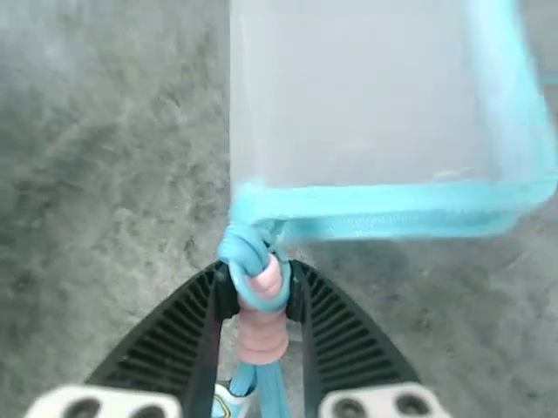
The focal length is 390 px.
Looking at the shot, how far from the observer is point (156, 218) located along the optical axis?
7.53 inches

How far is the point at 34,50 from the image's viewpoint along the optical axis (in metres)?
0.198

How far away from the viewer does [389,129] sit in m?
0.212

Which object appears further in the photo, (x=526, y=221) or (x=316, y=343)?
(x=526, y=221)

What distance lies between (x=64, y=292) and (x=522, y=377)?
221mm

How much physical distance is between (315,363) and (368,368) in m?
0.012

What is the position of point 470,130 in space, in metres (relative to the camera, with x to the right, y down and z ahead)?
(0.101, -0.044, 0.217)

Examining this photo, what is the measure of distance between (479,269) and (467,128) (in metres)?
0.078

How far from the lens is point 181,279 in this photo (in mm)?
188

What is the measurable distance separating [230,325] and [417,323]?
0.089 metres

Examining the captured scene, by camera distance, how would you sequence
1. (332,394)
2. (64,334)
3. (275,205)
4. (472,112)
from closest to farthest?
(332,394) → (275,205) → (64,334) → (472,112)

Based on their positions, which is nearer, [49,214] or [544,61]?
[49,214]

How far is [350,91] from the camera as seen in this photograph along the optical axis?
213mm

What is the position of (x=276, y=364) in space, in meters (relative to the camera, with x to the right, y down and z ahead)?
(-0.004, 0.054, 0.138)

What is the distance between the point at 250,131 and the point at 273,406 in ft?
0.421

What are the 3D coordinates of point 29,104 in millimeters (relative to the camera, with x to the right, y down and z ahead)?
(-127, -52, 195)

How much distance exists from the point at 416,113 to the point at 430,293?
97mm

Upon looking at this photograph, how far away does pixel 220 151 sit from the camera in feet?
0.648

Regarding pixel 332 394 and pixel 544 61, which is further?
pixel 544 61

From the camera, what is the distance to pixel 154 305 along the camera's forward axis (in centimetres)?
18.6

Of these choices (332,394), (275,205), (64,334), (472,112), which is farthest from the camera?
(472,112)

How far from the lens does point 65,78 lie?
19.8 cm

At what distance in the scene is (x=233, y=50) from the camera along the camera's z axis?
0.678 feet
